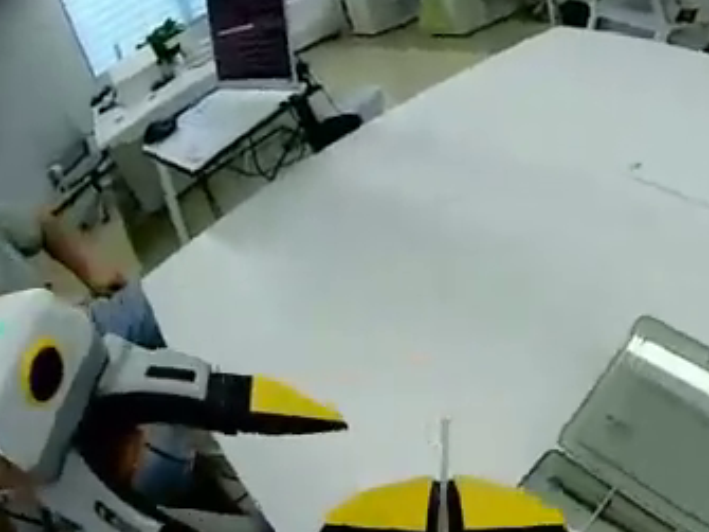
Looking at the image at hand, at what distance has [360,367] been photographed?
42.3cm

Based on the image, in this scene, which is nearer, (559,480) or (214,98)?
(559,480)

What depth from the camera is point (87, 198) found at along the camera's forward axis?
12.362 feet

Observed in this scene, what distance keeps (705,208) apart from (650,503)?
15.26 inches

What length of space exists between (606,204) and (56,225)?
124.7 centimetres

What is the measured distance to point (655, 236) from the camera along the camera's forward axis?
414mm

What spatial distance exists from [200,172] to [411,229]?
0.38m

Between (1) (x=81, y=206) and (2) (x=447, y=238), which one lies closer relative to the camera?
(2) (x=447, y=238)

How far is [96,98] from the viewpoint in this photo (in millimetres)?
3231

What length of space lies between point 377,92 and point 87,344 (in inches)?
102.73

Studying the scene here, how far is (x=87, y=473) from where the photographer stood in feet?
0.52

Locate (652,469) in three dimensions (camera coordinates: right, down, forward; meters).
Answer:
(0.192, 0.136, 0.223)

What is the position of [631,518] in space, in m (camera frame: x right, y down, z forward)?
(0.187, 0.179, 0.231)

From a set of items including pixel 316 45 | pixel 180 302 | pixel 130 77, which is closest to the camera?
pixel 180 302

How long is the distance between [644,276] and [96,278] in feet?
4.05

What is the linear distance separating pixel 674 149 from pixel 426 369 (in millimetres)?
486

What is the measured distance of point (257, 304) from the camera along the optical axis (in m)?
0.55

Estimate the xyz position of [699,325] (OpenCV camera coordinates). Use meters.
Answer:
(0.316, 0.054, 0.320)

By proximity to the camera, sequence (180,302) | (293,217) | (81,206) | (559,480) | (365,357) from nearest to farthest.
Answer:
(559,480), (365,357), (180,302), (293,217), (81,206)

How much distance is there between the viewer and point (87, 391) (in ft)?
0.59

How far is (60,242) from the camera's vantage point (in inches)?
40.25

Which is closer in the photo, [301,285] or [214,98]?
[301,285]

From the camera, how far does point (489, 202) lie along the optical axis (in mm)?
545
